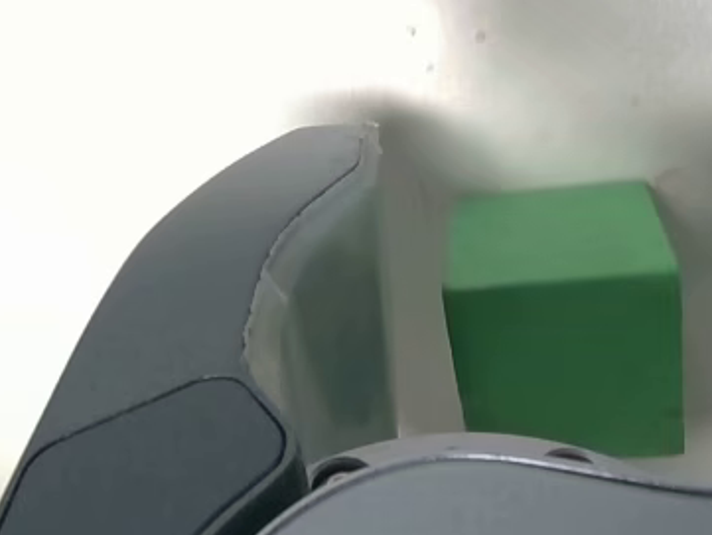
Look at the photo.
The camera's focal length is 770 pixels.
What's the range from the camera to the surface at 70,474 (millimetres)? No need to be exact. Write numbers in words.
seventy millimetres

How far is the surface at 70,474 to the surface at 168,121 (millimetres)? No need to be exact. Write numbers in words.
one hundred seventeen millimetres

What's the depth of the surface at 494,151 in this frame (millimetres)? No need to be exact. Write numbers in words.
one hundred sixty-three millimetres

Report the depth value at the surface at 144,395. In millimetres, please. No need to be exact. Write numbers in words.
seventy-six millimetres

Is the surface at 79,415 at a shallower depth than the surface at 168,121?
yes

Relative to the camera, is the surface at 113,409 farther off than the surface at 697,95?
no

